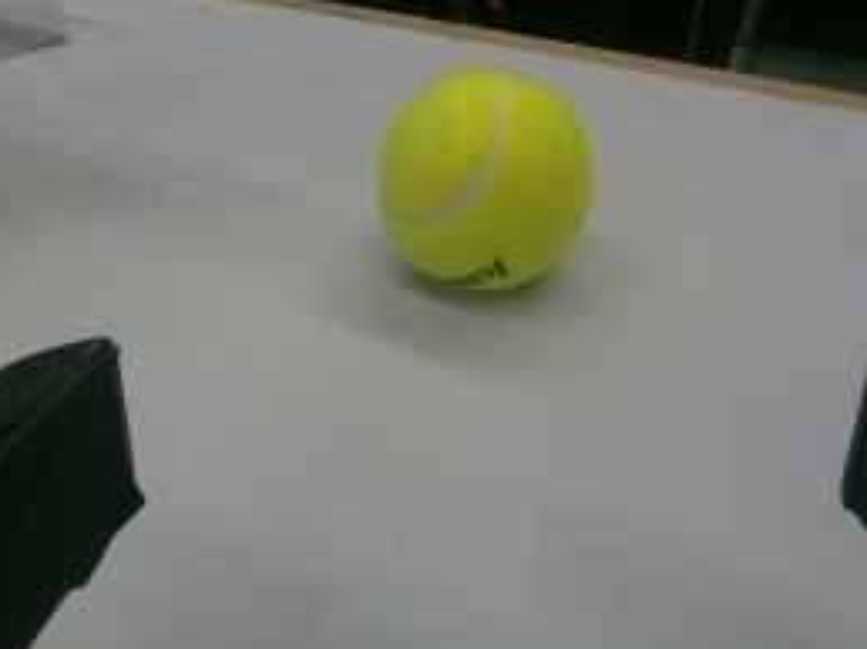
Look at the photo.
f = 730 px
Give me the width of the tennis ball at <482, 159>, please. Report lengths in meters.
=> 0.062 meters.
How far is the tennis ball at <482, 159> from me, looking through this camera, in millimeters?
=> 196 millimeters.
